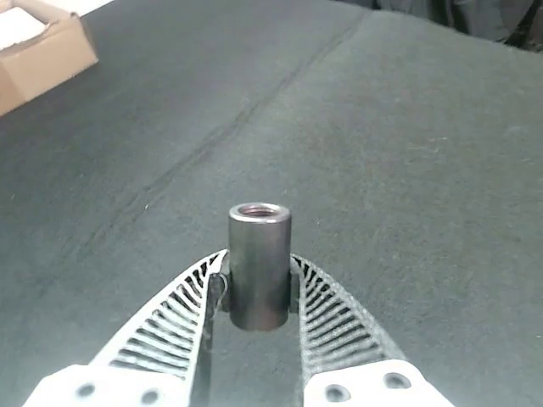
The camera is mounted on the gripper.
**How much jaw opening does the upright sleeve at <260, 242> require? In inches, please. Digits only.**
0.7

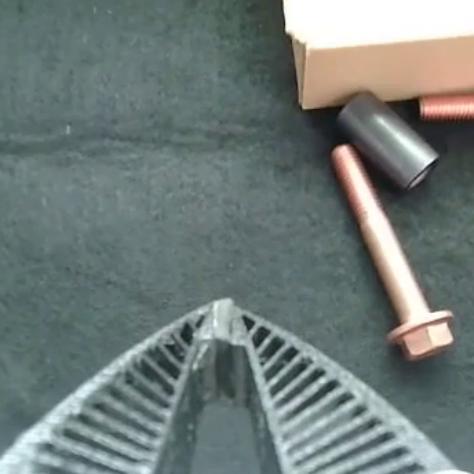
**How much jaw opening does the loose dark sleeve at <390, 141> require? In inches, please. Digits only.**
0.7

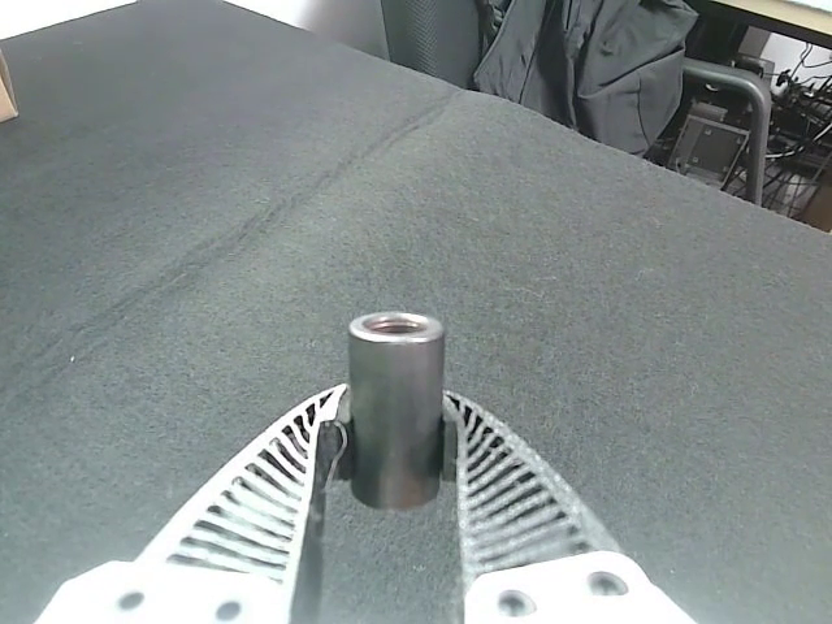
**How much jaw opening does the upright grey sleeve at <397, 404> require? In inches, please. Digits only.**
0.7

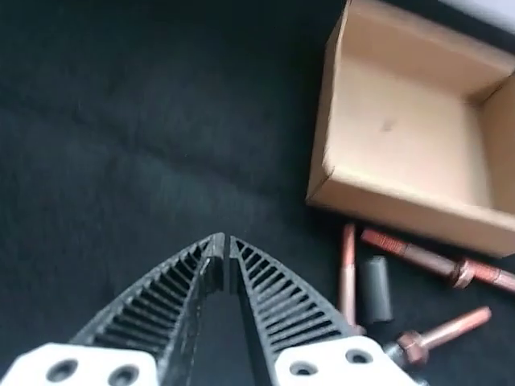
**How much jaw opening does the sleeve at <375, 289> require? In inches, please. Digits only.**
0.7

